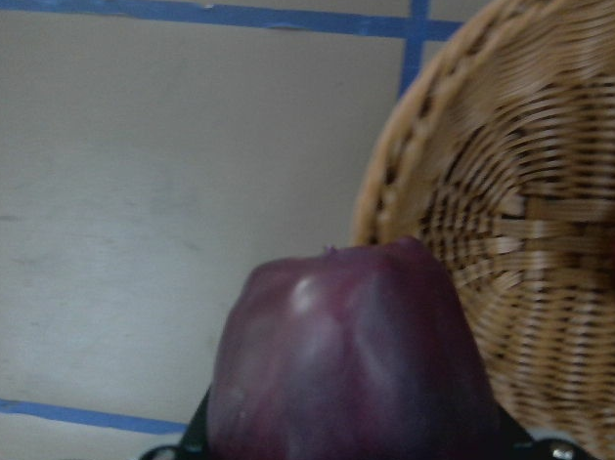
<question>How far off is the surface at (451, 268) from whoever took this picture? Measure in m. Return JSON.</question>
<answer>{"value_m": 0.231}</answer>
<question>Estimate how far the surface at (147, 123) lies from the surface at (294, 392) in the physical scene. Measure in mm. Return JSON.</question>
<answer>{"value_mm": 177}</answer>
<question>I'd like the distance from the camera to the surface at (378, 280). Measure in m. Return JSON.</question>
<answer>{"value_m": 0.146}</answer>
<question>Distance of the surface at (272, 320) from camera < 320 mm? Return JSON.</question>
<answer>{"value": true}</answer>
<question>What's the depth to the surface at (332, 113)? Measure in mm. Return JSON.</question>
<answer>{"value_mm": 238}</answer>
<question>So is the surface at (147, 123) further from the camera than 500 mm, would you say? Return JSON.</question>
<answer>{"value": false}</answer>
